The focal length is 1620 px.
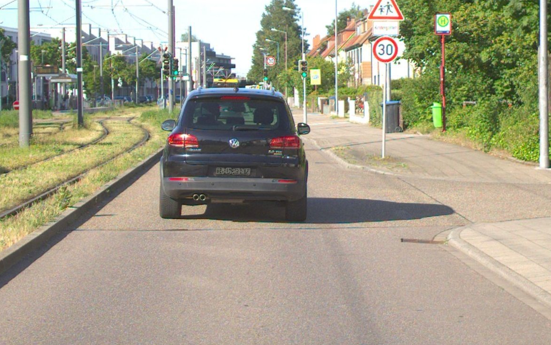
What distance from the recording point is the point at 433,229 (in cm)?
1980

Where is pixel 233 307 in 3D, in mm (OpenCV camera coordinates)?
(-313, 993, 12031)

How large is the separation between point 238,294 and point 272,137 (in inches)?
255

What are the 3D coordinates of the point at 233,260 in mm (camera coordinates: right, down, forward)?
(-397, 838, 15471)

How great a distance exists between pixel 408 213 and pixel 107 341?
39.7 ft

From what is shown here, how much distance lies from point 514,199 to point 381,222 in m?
5.03

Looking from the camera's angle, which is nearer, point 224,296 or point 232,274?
point 224,296

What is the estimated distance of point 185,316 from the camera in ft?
37.9

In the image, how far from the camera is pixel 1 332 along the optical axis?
419 inches

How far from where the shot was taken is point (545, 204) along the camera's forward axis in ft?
78.5

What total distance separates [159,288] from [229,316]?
1.73m

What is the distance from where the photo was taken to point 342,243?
17789 mm

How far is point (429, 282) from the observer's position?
14.0m

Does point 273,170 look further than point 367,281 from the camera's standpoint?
Yes

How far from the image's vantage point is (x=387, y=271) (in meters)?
14.9

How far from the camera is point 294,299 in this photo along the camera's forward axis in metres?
12.7

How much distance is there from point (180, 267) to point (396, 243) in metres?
3.78

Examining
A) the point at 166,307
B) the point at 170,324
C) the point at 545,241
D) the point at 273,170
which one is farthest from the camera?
the point at 273,170

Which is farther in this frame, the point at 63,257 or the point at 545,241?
the point at 545,241

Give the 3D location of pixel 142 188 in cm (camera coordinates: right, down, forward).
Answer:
(-215, 25, 2609)

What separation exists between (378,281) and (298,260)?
1.77m

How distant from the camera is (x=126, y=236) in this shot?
17.9m

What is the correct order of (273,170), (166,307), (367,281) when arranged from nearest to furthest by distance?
(166,307) → (367,281) → (273,170)
